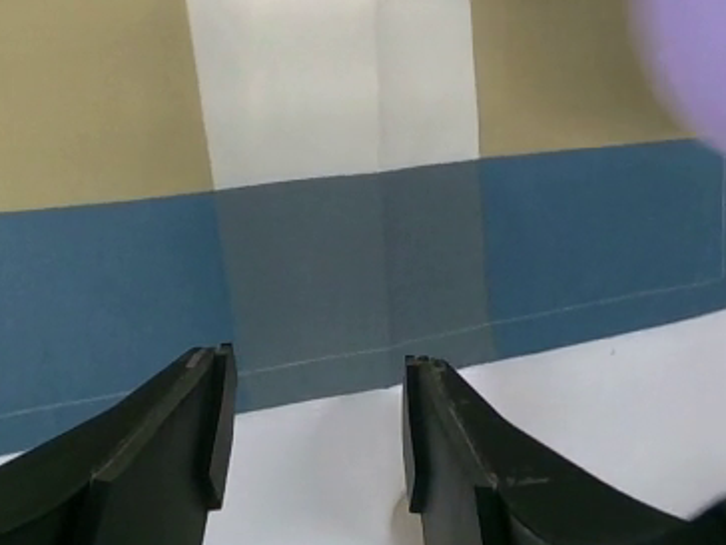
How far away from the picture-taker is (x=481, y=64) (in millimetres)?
390

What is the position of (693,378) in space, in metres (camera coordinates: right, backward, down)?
(0.202, -0.481, 0.065)

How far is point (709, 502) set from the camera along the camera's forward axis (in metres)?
0.509

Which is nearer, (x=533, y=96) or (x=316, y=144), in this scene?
(x=316, y=144)

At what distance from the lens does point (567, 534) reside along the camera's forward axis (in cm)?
6.7

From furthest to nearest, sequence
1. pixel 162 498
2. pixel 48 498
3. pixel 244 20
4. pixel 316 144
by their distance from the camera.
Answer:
pixel 316 144 → pixel 244 20 → pixel 162 498 → pixel 48 498

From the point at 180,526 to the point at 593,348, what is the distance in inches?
14.44

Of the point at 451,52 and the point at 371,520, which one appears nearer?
the point at 451,52

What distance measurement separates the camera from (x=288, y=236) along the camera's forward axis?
1.225 ft

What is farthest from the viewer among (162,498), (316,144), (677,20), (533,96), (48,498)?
(533,96)

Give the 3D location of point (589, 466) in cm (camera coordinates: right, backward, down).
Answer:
(13.5, -46.9, 11.6)

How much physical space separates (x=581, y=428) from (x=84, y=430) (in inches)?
15.82

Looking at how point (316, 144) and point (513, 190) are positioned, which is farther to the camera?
point (513, 190)

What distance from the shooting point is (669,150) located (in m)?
0.439

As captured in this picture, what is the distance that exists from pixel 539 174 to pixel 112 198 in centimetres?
21.6

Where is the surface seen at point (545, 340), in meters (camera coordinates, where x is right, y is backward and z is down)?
(0.101, -0.437, 0.038)

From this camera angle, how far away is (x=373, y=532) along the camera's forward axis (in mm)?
427

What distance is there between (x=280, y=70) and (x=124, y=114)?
2.84 inches

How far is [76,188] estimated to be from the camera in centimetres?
33.6

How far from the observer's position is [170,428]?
112 millimetres

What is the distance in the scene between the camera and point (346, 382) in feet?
1.315

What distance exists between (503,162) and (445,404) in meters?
0.305

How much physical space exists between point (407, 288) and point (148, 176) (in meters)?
0.140
